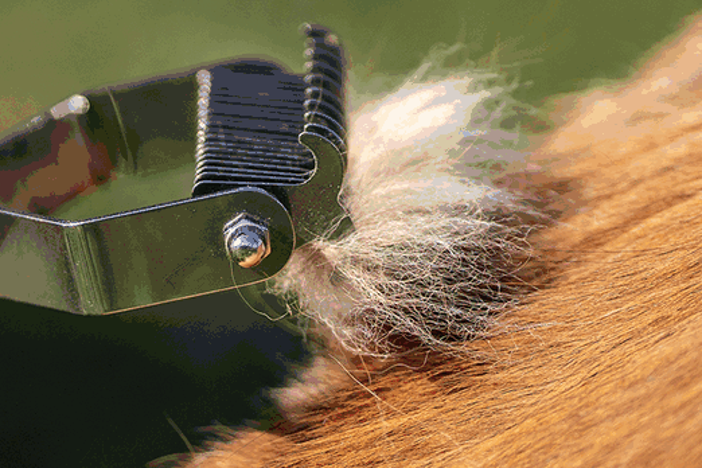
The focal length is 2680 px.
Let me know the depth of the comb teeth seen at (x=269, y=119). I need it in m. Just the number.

0.464

